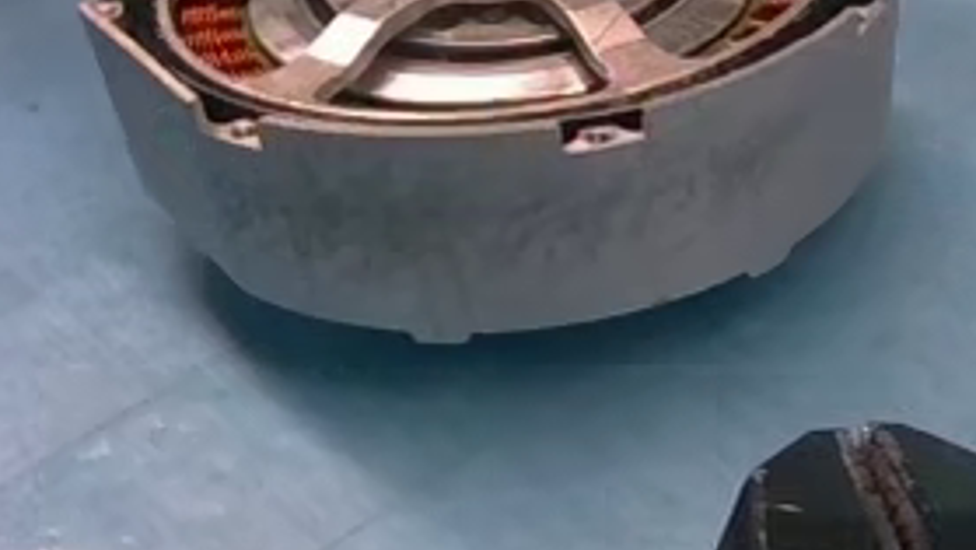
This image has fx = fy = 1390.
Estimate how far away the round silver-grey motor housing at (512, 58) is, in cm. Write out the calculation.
Actual size: about 9.7 cm
Opposite edges: (117, 108), (895, 11)
Size in pixels = sqrt((895 - 117)^2 + (108 - 11)^2) = 784 px
Depth = focal length * actual size / size in pixels = 1390 * 9.7 / 784 = 17.2 cm
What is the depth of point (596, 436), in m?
0.170
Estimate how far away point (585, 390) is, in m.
0.176
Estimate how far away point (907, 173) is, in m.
0.209
